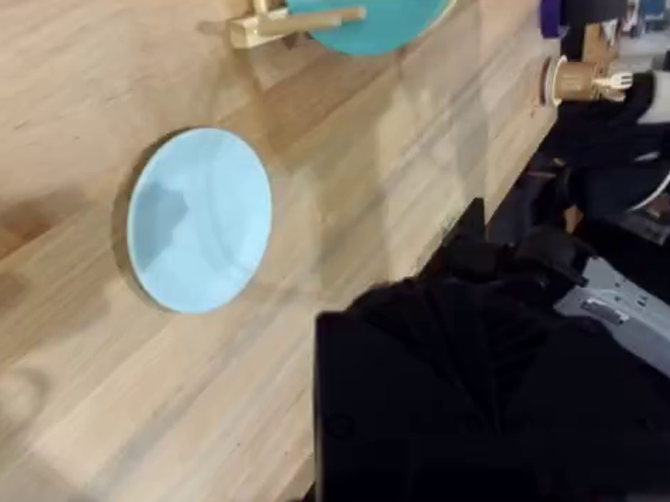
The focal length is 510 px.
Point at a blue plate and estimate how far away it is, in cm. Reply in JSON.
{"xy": [199, 217], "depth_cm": 31.7}
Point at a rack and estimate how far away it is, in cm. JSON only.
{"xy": [278, 17], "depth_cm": 31.1}
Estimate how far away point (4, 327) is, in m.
0.242
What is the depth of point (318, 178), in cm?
41.2
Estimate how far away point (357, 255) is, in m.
0.486
